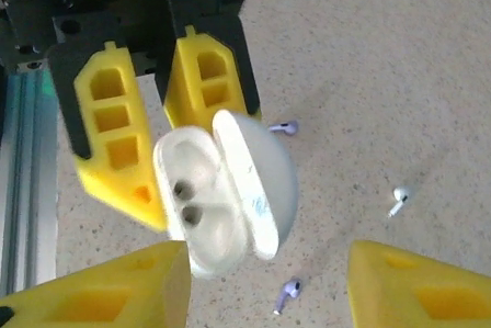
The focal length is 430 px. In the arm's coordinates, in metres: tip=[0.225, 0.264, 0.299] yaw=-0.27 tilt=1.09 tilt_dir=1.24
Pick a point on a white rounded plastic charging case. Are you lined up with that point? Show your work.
White rounded plastic charging case: pixel (201, 213)
Going straight down, the gripper lands: below the picture
Gap right in the picture ≈ -0.017 m
Gap up in the picture ≈ 0.025 m
Picture right, in the arm's axes = (cos(yaw), sin(yaw)) = (cos(-0.27), sin(-0.27)) = (0.964, -0.267)
Picture up, in the arm's axes = (-sin(yaw), cos(yaw)) = (0.267, 0.964)
Move = gap right × picture right + gap up × picture up = -0.017 × (0.964, -0.267) + 0.025 × (0.267, 0.964) = (-0.010, 0.029) m
New position = tip + move = (0.225, 0.264) + (-0.010, 0.029) = (0.215, 0.293) m
Length of the move = √((-0.010)² + 0.029²) = 0.031 m
Lined up (within 0.02 m)? 0.031 ≥ 0.02, so no
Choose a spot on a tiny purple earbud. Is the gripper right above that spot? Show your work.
Tiny purple earbud: pixel (285, 126)
Going straight down, the gripper lands: below the picture
Gap right in the picture ≈ 0.053 m
Gap up in the picture ≈ 0.214 m
Picture right, in the arm's axes = (cos(yaw), sin(yaw)) = (cos(-0.27), sin(-0.27)) = (0.964, -0.267)
Picture up, in the arm's axes = (-sin(yaw), cos(yaw)) = (0.267, 0.964)
Move = gap right × picture right + gap up × picture up = 0.053 × (0.964, -0.267) + 0.214 × (0.267, 0.964) = (0.108, 0.192) m
New position = tip + move = (0.225, 0.264) + (0.108, 0.192) = (0.333, 0.456) m
Length of the move = √(0.108² + 0.192²) = 0.220 m
Lined up (within 0.02 m)? 0.220 ≥ 0.02, so no
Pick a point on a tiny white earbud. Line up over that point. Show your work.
Tiny white earbud: pixel (401, 199)
Going straight down, the gripper lands: below the picture
Gap right in the picture ≈ 0.163 m
Gap up in the picture ≈ 0.139 m
Picture right, in the arm's axes = (cos(yaw), sin(yaw)) = (cos(-0.27), sin(-0.27)) = (0.964, -0.267)
Picture up, in the arm's axes = (-sin(yaw), cos(yaw)) = (0.267, 0.964)
Move = gap right × picture right + gap up × picture up = 0.163 × (0.964, -0.267) + 0.139 × (0.267, 0.964) = (0.194, 0.090) m
New position = tip + move = (0.225, 0.264) + (0.194, 0.090) = (0.419, 0.354) m
Length of the move = √(0.194² + 0.090²) = 0.214 m
Lined up to begin with (within 0.02 m)? 0.214 ≥ 0.02, so no
